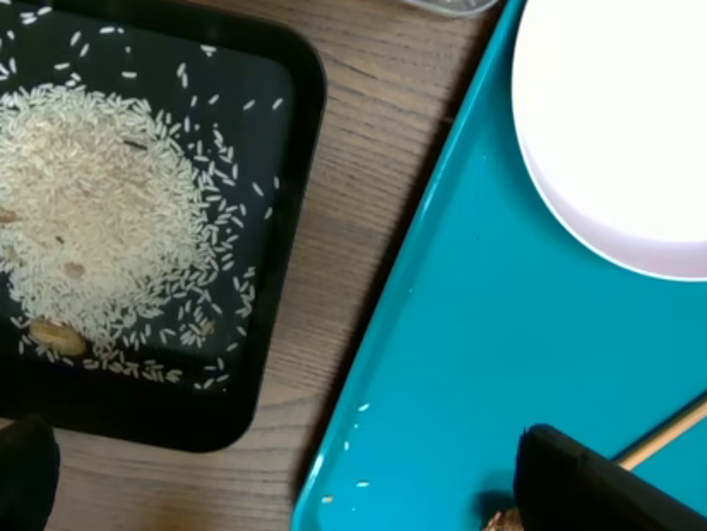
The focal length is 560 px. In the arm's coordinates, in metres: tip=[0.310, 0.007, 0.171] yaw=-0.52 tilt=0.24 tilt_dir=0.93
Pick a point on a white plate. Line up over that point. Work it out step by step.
White plate: pixel (673, 69)
Spot straight below the gripper: (277, 249)
Offset right in the image ≈ 0.178 m
Offset up in the image ≈ 0.081 m
Image right, in the arm's axes = (cos(yaw), sin(yaw)) = (cos(-0.52), sin(-0.52)) = (0.868, -0.497)
Image up, in the arm's axes = (-sin(yaw), cos(yaw)) = (0.497, 0.868)
Move = offset right * image right + offset up * image up = 0.178 * (0.868, -0.497) + 0.081 * (0.497, 0.868) = (0.195, -0.018) m
New position = tip + move = (0.310, 0.007) + (0.195, -0.018) = (0.505, -0.011) m
Distance to move = sqrt(0.195^2 + (-0.018)^2) = 0.196 m
Lined up before the move (within 0.02 m)? 0.196 >= 0.02, so no
